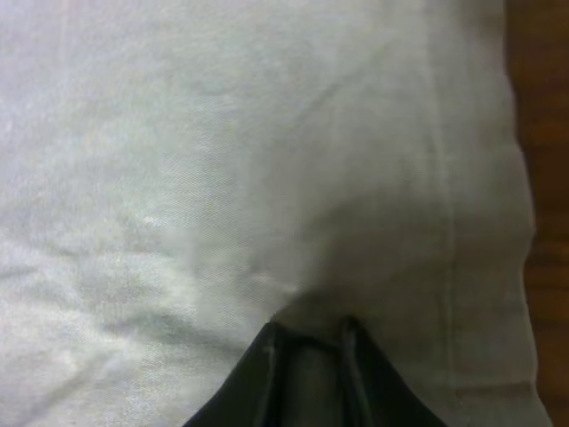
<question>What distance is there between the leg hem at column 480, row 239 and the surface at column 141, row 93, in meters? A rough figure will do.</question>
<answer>0.11 meters</answer>
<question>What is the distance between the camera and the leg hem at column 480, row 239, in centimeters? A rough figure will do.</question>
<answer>10 centimeters</answer>
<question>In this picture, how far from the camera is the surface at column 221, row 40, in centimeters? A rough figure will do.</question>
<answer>12 centimeters</answer>
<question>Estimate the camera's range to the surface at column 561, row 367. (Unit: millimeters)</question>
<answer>87 millimeters</answer>
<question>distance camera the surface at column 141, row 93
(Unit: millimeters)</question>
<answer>123 millimeters</answer>
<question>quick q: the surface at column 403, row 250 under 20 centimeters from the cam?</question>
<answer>Yep</answer>
